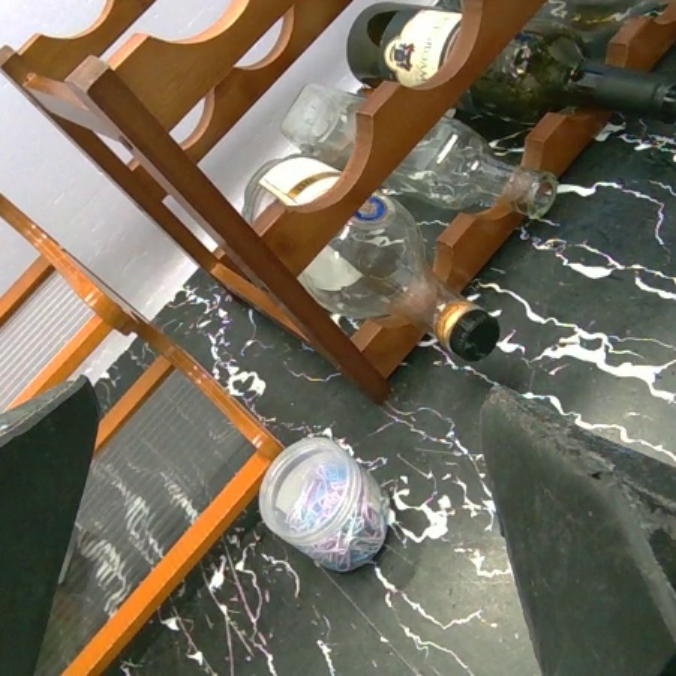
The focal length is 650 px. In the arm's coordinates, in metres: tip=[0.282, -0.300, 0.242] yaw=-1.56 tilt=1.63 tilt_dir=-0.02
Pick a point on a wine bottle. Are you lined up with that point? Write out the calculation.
Wine bottle: pixel (541, 77)
Spot straight below the gripper: (552, 659)
Error right in the picture ~ 0.105 m
Error up in the picture ~ 0.348 m
Picture right, in the arm's axes = (cos(yaw), sin(yaw)) = (cos(-1.56), sin(-1.56)) = (0.011, -1.000)
Picture up, in the arm's axes = (-sin(yaw), cos(yaw)) = (1.000, 0.011)
Move = error right * picture right + error up * picture up = 0.105 * (0.011, -1.000) + 0.348 * (1.000, 0.011) = (0.349, -0.101) m
Goal = tip + move = (0.282, -0.300) + (0.349, -0.101) = (0.631, -0.401) m
Length of the move = sqrt(0.349**2 + (-0.101)**2) = 0.363 m
Lined up (within 0.02 m)? 0.363 >= 0.02, so no
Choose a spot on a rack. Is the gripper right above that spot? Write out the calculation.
Rack: pixel (117, 98)
Spot straight below the gripper: (552, 659)
Error right in the picture ~ -0.066 m
Error up in the picture ~ 0.165 m
Picture right, in the arm's axes = (cos(yaw), sin(yaw)) = (cos(-1.56), sin(-1.56)) = (0.011, -1.000)
Picture up, in the arm's axes = (-sin(yaw), cos(yaw)) = (1.000, 0.011)
Move = error right * picture right + error up * picture up = -0.066 * (0.011, -1.000) + 0.165 * (1.000, 0.011) = (0.164, 0.068) m
Goal = tip + move = (0.282, -0.300) + (0.164, 0.068) = (0.446, -0.232) m
Length of the move = sqrt(0.164**2 + 0.068**2) = 0.178 m
Lined up (within 0.02 m)? 0.178 >= 0.02, so no
